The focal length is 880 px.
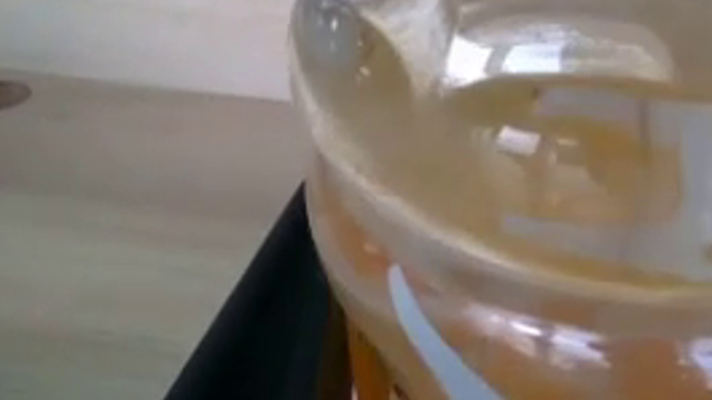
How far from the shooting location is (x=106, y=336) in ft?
1.244

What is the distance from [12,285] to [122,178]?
0.319 ft

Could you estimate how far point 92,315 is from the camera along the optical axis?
392mm

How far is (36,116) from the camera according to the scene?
55.8cm

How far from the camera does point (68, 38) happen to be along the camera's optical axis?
22.62 inches

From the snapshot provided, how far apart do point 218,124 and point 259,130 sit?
2.6 centimetres

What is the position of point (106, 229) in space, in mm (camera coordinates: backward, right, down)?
(-453, -119, 15)

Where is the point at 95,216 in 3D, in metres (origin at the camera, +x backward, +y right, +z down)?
(-0.463, -0.127, 0.008)

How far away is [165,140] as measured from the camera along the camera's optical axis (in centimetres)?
52.6

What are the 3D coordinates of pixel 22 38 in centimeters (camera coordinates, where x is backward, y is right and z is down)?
(-58.4, -20.2, -10.0)

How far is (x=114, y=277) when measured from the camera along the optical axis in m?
0.415

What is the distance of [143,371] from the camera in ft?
1.173

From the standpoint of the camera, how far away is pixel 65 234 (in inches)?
17.70

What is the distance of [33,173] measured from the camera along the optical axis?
50.5 centimetres
